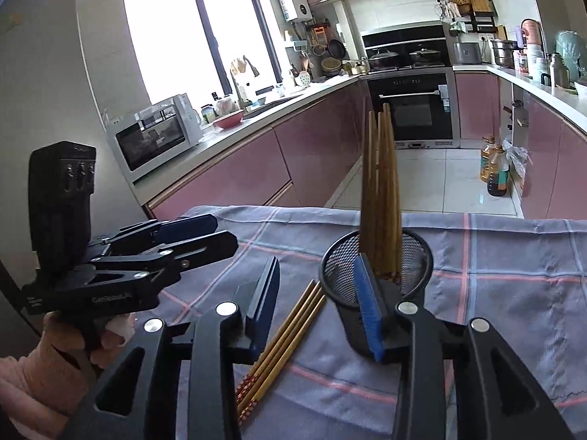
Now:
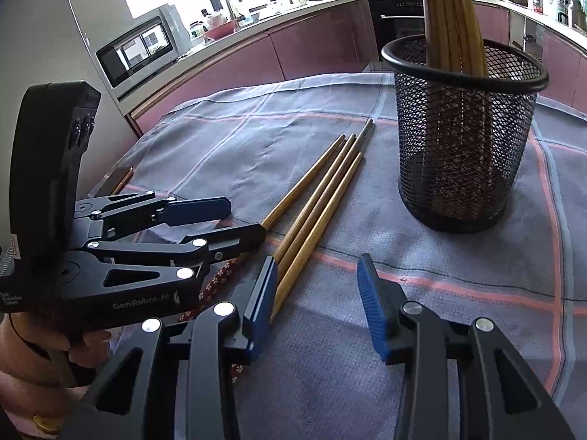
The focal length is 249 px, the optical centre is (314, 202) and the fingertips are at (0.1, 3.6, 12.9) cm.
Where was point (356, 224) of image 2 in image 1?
[313, 350]
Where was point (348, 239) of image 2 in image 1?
[307, 358]
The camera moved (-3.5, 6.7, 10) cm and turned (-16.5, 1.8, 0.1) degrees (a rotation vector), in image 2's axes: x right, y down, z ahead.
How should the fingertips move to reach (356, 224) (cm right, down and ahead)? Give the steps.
Match in image 1: (313, 350)
Lens distortion: noticeable, but triangulation still works here
Without the rotation = (313, 350) rotated by (16.5, -1.8, -0.1) degrees = (306, 265)
Disparity in x = 306 − 356 = -50 px
Pixels from centre = 306 − 314 = -8 px
Depth = (focal length × move right − pixels from centre × move ahead) / disparity = (249 × (-3.5) − (-8) × 10) / (-50) = (-871.5 − (-80)) / (-50) = -791.5 / (-50) = 15.8 cm
Right of the camera = (x − centre x) × depth / focal length = (356 − 314) × 15.8 / 249 = 2.7 cm
Down from the camera = (y − centre y) × depth / focal length = (224 − 202) × 15.8 / 249 = 1.4 cm
Offset = (right, down, depth) − fingertips = (2.7, 1.4, 15.8) − (0.1, 3.6, 12.9) = (2.6, -2.2, 2.9) cm
Between the fingers? no
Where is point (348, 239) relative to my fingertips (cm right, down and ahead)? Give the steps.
Match in image 1: (307, 358)
Lens distortion: noticeable, but triangulation still works here
Without the rotation = (307, 358) rotated by (16.5, -1.8, -0.1) degrees = (301, 272)
Disparity in x = 301 − 348 = -47 px
Pixels from centre = 301 − 314 = -13 px
Depth = (focal length × move right − pixels from centre × move ahead) / disparity = (249 × (-3.5) − (-13) × 10) / (-47) = (-871.5 − (-130)) / (-47) = -741.5 / (-47) = 15.8 cm
Right of the camera = (x − centre x) × depth / focal length = (348 − 314) × 15.8 / 249 = 2.2 cm
Down from the camera = (y − centre y) × depth / focal length = (239 − 202) × 15.8 / 249 = 2.3 cm
Offset = (right, down, depth) − fingertips = (2.2, 2.3, 15.8) − (0.1, 3.6, 12.9) = (2.1, -1.3, 2.9) cm
Between the fingers? no
